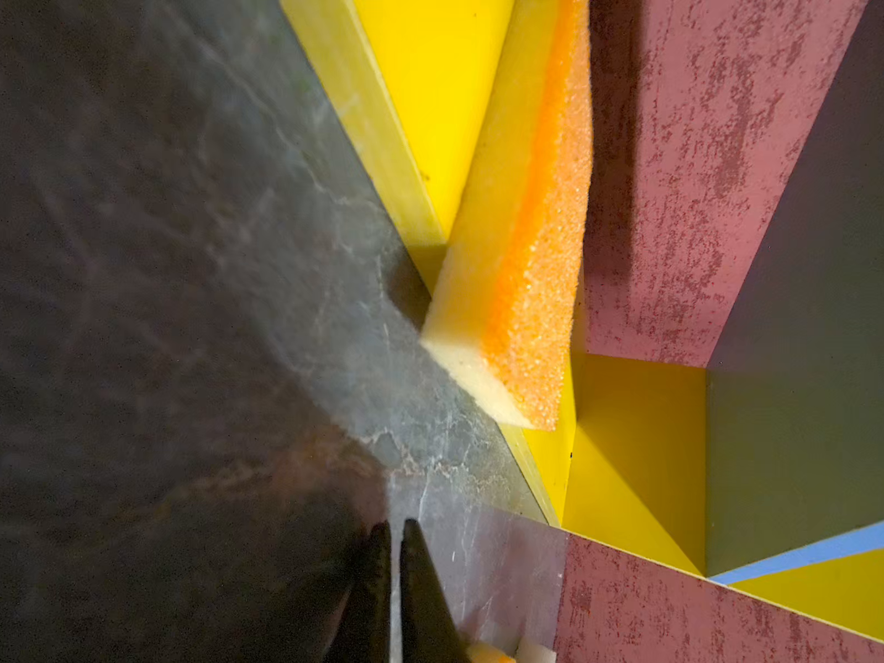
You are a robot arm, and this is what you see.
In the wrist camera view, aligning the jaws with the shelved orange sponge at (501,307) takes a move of twenty-two millimetres to the right and fifty-seven millimetres up.
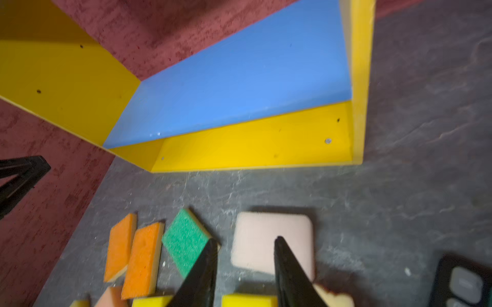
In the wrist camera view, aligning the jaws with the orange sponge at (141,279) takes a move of one hundred eighty-nine millimetres to the left and two hundred sixty-seven millimetres down.
